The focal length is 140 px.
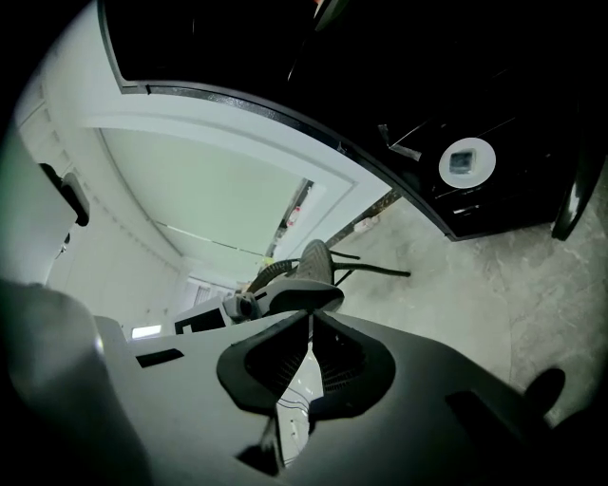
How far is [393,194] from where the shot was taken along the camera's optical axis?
0.671m

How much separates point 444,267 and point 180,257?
445.3cm

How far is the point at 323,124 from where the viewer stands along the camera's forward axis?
0.170 meters

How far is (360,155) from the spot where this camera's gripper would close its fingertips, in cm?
23.0

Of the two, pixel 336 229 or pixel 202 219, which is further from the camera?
pixel 202 219

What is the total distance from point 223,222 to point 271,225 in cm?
55.0

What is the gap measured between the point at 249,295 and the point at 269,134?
62.2 centimetres

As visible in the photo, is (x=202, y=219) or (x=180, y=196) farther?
(x=202, y=219)

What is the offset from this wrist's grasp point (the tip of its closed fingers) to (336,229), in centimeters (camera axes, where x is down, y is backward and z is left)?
(-15.3, -90.6, -18.7)

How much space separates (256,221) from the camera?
131.0 cm

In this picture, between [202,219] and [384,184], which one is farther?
[202,219]

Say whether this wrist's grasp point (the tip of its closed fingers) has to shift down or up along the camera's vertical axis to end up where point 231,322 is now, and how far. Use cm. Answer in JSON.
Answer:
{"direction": "down", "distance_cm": 4.0}

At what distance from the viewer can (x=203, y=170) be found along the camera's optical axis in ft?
2.718

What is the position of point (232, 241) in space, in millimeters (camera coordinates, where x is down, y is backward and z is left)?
(-20, -1726, 1034)

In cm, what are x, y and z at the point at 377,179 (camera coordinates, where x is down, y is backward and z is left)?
(-30.4, -61.9, -31.6)

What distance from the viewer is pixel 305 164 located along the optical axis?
1.989ft

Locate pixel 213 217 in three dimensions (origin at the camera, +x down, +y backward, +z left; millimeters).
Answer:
(-267, -1322, 1034)

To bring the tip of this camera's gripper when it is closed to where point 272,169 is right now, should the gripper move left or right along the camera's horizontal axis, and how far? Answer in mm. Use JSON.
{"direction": "left", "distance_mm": 238}

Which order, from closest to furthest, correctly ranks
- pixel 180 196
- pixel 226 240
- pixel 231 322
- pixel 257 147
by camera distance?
1. pixel 231 322
2. pixel 257 147
3. pixel 180 196
4. pixel 226 240

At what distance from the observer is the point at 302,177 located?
840mm

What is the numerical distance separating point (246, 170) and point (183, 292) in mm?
4111

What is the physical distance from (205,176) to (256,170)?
1.451 feet

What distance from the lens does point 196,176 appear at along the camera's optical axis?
0.871 m

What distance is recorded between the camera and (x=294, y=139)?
51.1 cm

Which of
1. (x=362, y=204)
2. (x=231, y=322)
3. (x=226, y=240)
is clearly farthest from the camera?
(x=226, y=240)

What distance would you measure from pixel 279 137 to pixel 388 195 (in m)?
0.596

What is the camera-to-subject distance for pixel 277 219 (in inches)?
49.24
